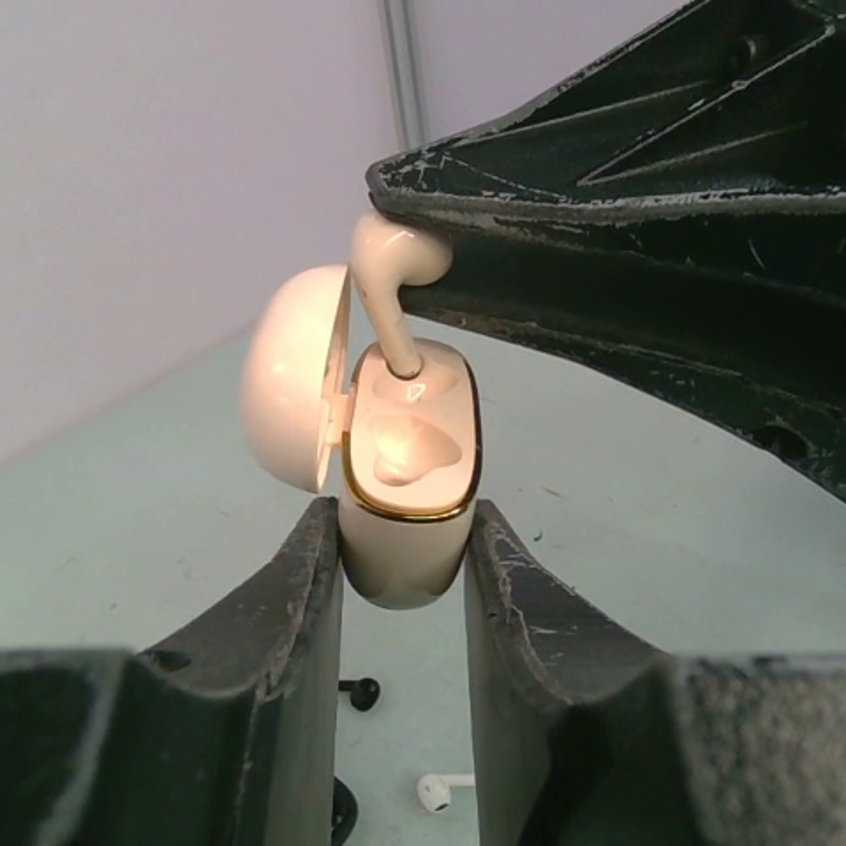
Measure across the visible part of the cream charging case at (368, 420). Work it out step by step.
True size ≈ 5.1 cm
Opposite edges: (274, 295), (464, 547)
Size in pixels = √((464 − 274)² + (547 − 295)²) = 316 px
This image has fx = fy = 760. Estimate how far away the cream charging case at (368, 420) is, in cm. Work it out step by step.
Depth = focal length × true size / size in pixels = 760 × 5.1 / 316 = 12.3 cm
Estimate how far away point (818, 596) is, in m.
0.453
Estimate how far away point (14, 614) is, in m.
0.526
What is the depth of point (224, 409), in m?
0.715
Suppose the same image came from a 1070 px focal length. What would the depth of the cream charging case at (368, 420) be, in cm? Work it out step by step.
Depth = focal length × true size / size in pixels = 1070 × 5.1 / 316 = 17.3 cm
